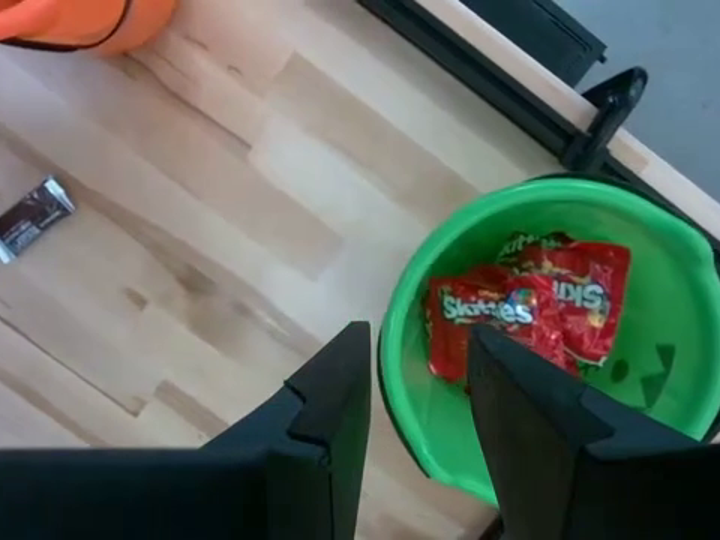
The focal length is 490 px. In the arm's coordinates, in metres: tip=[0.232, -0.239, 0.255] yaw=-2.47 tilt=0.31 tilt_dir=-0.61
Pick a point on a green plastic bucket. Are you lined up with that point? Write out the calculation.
Green plastic bucket: at (665, 372)
Spot straight below the gripper: (429, 276)
Offset right in the image ≈ 0.129 m
Offset up in the image ≈ -0.051 m
Image right, in the arm's axes = (cos(yaw), sin(yaw)) = (cos(-2.47), sin(-2.47)) = (-0.783, -0.622)
Image up, in the arm's axes = (-sin(yaw), cos(yaw)) = (0.622, -0.783)
Move = offset right × image right + offset up × image up = 0.129 × (-0.783, -0.622) + (-0.051) × (0.622, -0.783) = (-0.133, -0.040) m
Goal = tip + move = (0.232, -0.239) + (-0.133, -0.040) = (0.099, -0.279) m
Distance to move = √((-0.133)² + (-0.040)²) = 0.139 m
Lined up (within 0.02 m)? 0.139 ≥ 0.02, so no
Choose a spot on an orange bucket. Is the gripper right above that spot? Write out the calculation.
Orange bucket: at (105, 27)
Spot straight below the gripper: (429, 276)
Offset right in the image ≈ -0.183 m
Offset up in the image ≈ 0.141 m
Image right, in the arm's axes = (cos(yaw), sin(yaw)) = (cos(-2.47), sin(-2.47)) = (-0.783, -0.622)
Image up, in the arm's axes = (-sin(yaw), cos(yaw)) = (0.622, -0.783)
Move = offset right × image right + offset up × image up = -0.183 × (-0.783, -0.622) + 0.141 × (0.622, -0.783) = (0.231, 0.003) m
Goal = tip + move = (0.232, -0.239) + (0.231, 0.003) = (0.463, -0.236) m
Distance to move = √(0.231² + 0.003²) = 0.231 m
Lined up (within 0.02 m)? 0.231 ≥ 0.02, so no
